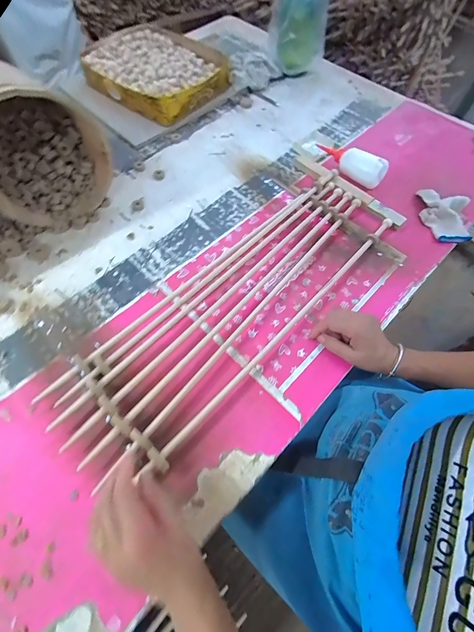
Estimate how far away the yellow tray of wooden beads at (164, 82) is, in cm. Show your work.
Endpoints: (99, 40), (212, 99)
True size ≈ 36.5 cm
Apparent size = sqrt((212 - 99)^2 + (99 - 40)^2) = 127 px
Focal length ≈ 290 px
Depth = focal length * true size / apparent size = 290 * 36.5 / 127 = 83.3 cm
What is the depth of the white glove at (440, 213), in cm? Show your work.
Endpoints: (419, 198), (470, 198)
True size ≈ 10.7 cm
Apparent size = 470 - 419 = 51 px
Depth = focal length * true size / apparent size = 290 * 10.7 / 51 = 60.8 cm
